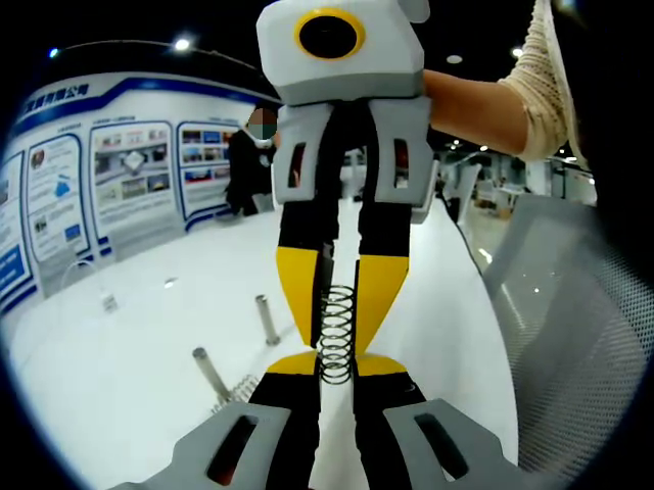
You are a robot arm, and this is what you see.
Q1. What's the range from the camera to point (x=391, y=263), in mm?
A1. 83 millimetres.

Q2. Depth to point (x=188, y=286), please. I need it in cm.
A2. 36.6 centimetres.

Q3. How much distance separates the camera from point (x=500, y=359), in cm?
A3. 14.4 centimetres.

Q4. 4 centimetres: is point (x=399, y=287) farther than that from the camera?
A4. Yes.

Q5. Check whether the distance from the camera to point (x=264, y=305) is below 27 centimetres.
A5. Yes.

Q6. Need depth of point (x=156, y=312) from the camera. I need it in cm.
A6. 26.7 centimetres.

